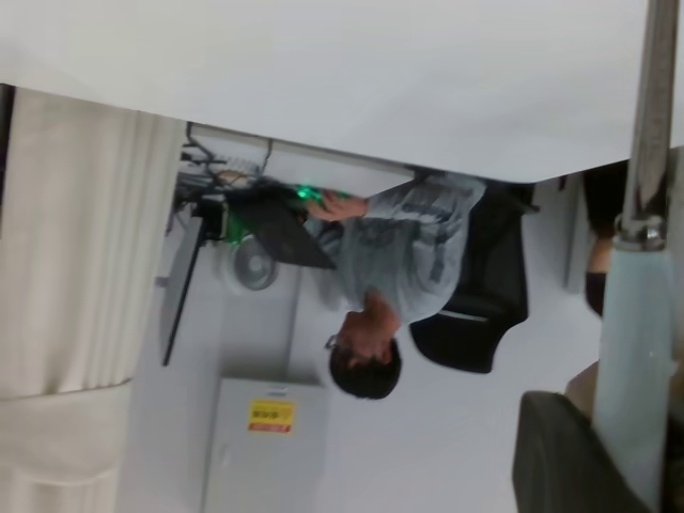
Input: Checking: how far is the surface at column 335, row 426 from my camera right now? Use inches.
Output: 138 inches
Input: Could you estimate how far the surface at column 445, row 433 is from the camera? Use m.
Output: 3.61 metres
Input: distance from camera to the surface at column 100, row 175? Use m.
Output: 0.74 metres
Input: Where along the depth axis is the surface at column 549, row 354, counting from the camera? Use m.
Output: 3.70 metres
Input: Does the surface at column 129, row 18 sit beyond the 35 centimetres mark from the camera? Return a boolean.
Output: True
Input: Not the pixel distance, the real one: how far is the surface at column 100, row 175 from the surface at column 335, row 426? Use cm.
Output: 295 centimetres
